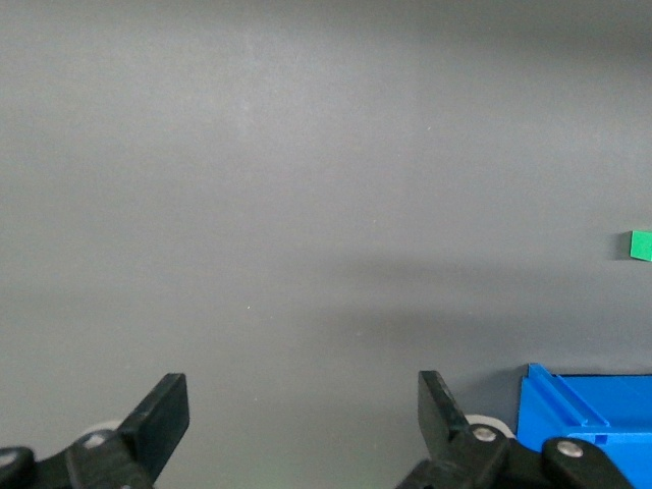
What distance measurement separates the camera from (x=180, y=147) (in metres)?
0.512

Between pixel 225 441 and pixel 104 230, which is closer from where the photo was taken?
pixel 104 230

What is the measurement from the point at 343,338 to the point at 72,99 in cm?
47.7

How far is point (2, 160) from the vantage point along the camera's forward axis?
52.0 centimetres

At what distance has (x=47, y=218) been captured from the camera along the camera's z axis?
53.5 centimetres

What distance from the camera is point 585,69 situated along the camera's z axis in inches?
19.04

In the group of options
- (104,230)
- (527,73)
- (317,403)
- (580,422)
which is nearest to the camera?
(580,422)

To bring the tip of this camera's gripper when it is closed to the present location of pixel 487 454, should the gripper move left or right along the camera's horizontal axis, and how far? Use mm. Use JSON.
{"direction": "right", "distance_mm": 49}

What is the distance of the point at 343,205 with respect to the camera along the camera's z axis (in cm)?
52.3

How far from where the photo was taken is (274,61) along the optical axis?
0.490 m

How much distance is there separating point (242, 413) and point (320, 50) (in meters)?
0.513

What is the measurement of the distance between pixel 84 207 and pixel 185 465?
412 millimetres

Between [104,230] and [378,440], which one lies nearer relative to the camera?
[104,230]

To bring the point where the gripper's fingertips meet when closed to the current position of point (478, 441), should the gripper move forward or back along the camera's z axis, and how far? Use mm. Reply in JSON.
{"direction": "back", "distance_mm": 63}

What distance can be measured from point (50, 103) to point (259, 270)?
13.54 inches

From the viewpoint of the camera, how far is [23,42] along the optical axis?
49.1cm

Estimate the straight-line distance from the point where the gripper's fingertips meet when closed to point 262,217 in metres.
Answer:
0.386

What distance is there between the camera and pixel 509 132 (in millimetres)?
500

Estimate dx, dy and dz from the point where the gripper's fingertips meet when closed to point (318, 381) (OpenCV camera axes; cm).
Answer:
(-0.5, 13.0, 40.8)

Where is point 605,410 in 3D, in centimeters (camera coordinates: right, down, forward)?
(34.1, 19.9, 48.3)

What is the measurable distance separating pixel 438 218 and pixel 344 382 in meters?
0.268

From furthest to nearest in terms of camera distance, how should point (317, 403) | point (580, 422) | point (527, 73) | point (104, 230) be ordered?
point (317, 403) > point (104, 230) > point (527, 73) > point (580, 422)

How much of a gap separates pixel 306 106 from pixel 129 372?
45.4cm

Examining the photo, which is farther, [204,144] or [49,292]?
[49,292]

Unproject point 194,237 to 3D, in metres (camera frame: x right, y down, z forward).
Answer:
(-0.183, -0.015, 0.535)

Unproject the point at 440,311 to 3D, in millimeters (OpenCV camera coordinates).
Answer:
(155, 87, 548)

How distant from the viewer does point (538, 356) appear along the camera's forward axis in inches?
21.96
